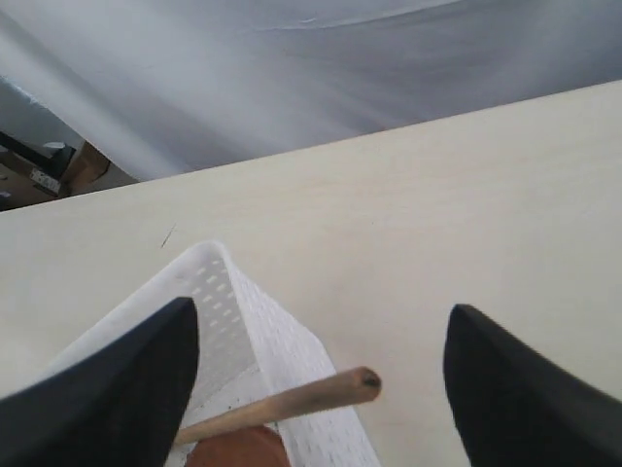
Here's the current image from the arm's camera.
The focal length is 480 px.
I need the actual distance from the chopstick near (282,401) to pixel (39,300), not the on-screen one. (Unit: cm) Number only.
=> 42.7
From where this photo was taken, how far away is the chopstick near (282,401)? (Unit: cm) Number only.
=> 13.3
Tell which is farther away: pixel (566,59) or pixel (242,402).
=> pixel (566,59)
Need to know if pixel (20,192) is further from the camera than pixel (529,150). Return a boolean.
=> true
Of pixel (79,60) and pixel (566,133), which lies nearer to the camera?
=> pixel (566,133)
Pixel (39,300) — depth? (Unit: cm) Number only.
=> 47.3
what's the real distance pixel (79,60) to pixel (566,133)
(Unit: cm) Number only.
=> 75.5
